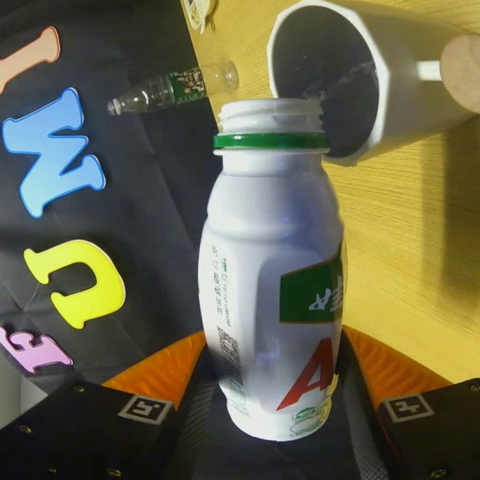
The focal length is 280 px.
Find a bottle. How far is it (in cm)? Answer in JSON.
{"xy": [271, 277], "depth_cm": 8.3}
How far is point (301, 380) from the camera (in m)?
0.093
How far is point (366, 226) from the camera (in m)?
0.284
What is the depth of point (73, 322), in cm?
65.7
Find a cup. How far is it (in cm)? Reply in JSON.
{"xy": [393, 88], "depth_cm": 7.8}
